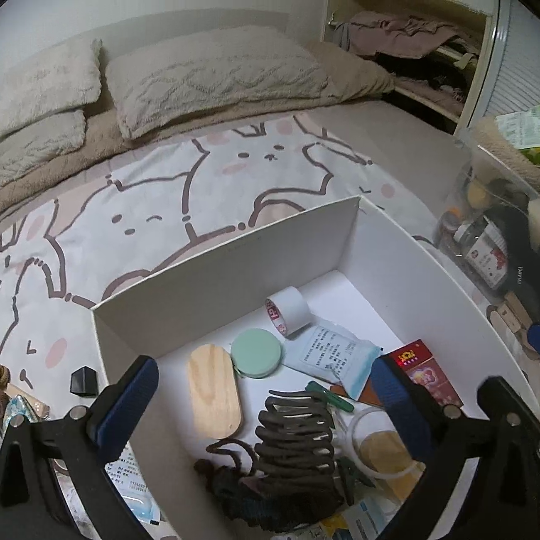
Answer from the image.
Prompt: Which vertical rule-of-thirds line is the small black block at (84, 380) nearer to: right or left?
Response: left

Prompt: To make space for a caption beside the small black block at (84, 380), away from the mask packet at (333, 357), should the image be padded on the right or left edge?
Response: left

